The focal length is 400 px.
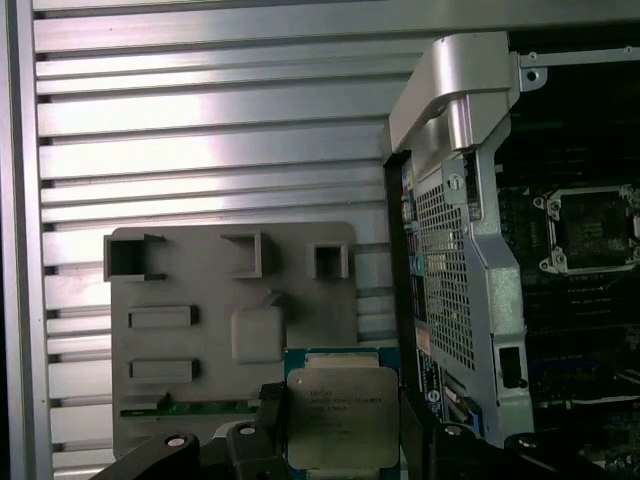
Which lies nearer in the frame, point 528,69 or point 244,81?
point 528,69

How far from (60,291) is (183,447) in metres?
0.328

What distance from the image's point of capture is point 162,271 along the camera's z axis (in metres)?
0.355

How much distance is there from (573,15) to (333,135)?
256 millimetres

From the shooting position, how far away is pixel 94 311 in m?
0.359

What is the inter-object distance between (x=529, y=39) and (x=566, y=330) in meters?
0.254

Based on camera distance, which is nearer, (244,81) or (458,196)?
(458,196)

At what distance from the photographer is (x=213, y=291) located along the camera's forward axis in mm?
354

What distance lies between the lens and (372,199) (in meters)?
0.367

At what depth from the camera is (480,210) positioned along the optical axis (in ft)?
0.691

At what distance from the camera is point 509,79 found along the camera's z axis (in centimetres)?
19.7

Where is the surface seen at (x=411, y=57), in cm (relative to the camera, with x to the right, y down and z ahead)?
(8.8, -17.6, 37.1)

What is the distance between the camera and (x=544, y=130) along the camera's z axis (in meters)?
0.348

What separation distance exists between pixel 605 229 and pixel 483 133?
8.94 inches

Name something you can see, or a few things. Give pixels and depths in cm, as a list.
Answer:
- socket [590,227]: 34.6 cm
- cpu [342,414]: 14.9 cm
- fixture plate [200,300]: 35.4 cm

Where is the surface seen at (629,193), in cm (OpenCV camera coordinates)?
(27.5, -4.5, 34.7)

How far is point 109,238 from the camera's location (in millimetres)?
317

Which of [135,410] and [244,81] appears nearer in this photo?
[135,410]
